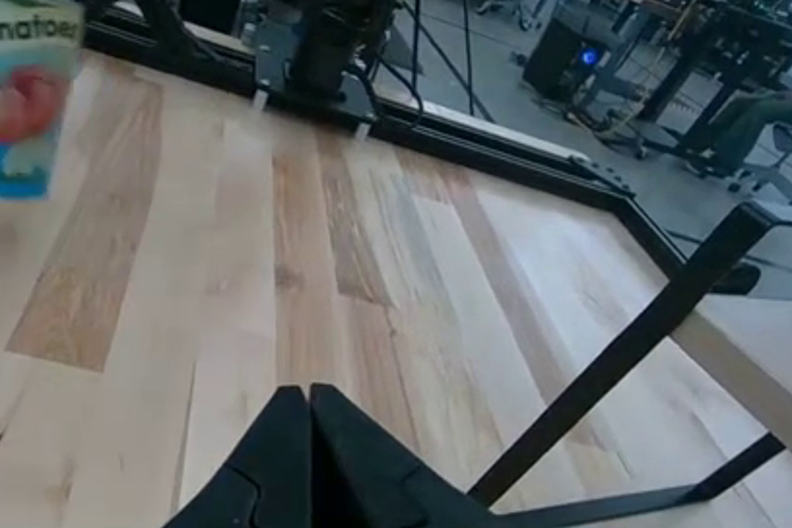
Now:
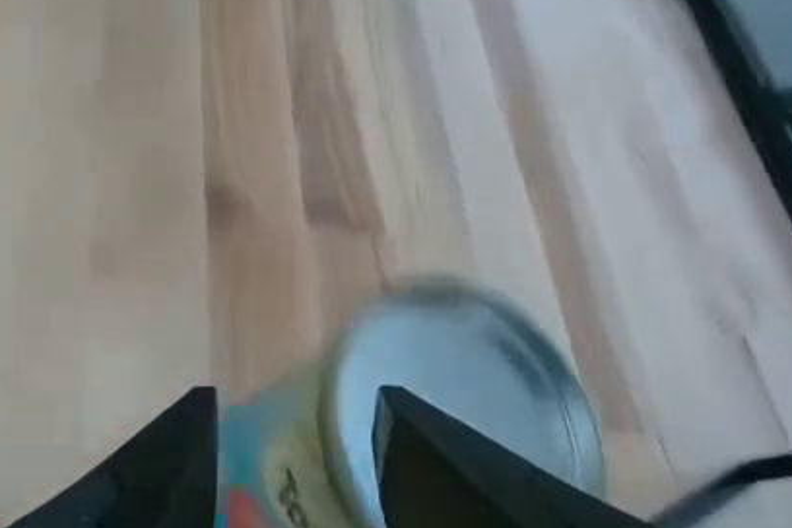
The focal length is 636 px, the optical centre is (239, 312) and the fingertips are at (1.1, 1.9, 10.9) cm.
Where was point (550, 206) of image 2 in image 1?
[516, 314]
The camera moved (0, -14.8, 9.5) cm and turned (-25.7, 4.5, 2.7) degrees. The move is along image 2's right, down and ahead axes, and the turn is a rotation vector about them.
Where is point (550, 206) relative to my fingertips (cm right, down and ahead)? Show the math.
Match in image 1: (516, 314)
Lens distortion: small
With the camera's turn undone = (516, 314) rotated by (25.7, -4.5, -2.7) degrees = (477, 0)
Shift in y = 0 − 206 = -206 px
Pixels from centre = 0 − 312 = -312 px
Depth = (focal length × move down − pixels from centre × move ahead) / shift = (636 × (-14.8) − (-312) × 9.5) / (-206) = (-9412.8 − (-2964)) / (-206) = -6448.8 / (-206) = 31.3 cm
Right of the camera = (x − centre x) × depth / focal length = (550 − 239) × 31.3 / 636 = 15.3 cm
Down from the camera = (y − centre y) × depth / focal length = (206 − 312) × 31.3 / 636 = -5.2 cm
Offset = (right, down, depth) − fingertips = (15.3, -5.2, 31.3) − (1.1, 1.9, 10.9) = (14.2, -7.1, 20.4) cm
Is that point where the fingertips would close? no
